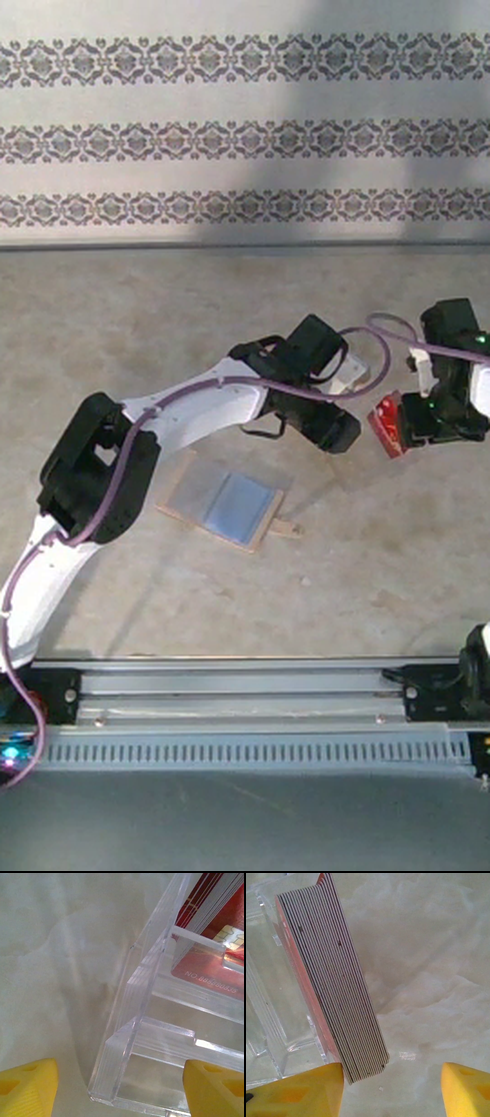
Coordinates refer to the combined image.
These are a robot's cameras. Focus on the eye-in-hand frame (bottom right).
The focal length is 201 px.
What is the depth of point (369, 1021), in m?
0.087
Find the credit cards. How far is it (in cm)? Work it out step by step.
Pixel: (330, 985)
Edges: (302, 888), (363, 1079)
Apparent span = √((363 − 302)² + (1079 − 888)²) = 201 px
Actual span ≈ 8.3 cm
Depth = focal length × actual span / apparent span = 201 × 8.3 / 201 = 8.3 cm
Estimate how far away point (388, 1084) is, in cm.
18.7
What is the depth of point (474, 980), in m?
0.166
